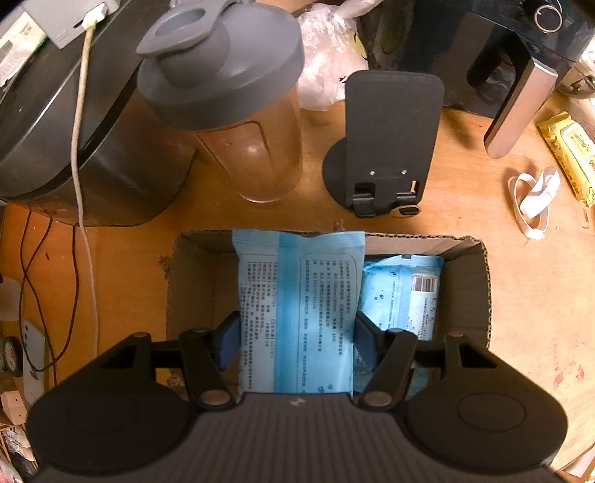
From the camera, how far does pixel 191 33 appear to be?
67 millimetres

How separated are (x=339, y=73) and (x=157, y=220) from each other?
0.228 metres

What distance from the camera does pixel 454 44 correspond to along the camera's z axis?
156mm

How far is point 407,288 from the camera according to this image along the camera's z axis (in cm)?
20.5

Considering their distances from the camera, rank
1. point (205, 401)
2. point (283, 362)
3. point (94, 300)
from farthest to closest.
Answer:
point (94, 300), point (283, 362), point (205, 401)

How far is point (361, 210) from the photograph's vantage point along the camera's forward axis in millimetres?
202

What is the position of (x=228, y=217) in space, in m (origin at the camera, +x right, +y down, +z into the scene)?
(-0.067, -0.037, 0.246)

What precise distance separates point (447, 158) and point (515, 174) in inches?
3.66

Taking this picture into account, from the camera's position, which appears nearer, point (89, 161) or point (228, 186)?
point (89, 161)

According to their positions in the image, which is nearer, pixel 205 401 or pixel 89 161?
pixel 205 401

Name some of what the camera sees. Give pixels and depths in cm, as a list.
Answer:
- open cardboard box (194,294): 20.4 cm
- grey-lidded jug (238,112): 10.5 cm
- black stand (387,149): 16.1 cm
- light blue wipes packet (298,309): 12.3 cm

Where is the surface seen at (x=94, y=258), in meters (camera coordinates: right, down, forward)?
(-0.241, 0.002, 0.257)

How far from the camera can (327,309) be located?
124 mm

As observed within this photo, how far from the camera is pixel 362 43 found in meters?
0.203

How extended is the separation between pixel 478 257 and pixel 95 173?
0.263 m

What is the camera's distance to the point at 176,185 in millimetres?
223

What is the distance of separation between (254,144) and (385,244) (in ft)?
0.347

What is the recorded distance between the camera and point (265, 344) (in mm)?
120
